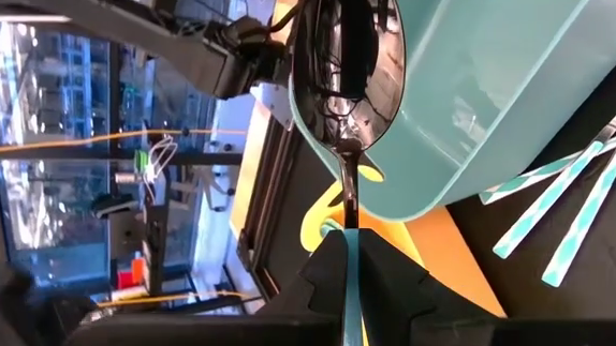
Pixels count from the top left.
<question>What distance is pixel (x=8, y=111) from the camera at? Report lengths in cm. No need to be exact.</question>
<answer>around 272 cm</answer>
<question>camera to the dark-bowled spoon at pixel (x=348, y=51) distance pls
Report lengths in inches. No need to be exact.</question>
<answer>around 4 in</answer>
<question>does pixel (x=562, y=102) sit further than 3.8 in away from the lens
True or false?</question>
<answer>true</answer>
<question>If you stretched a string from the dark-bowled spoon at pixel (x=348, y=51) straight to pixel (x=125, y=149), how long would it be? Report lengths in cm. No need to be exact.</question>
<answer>around 341 cm</answer>
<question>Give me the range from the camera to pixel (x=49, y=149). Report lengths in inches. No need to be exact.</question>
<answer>around 113 in</answer>
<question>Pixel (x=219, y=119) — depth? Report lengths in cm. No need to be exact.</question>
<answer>around 301 cm</answer>
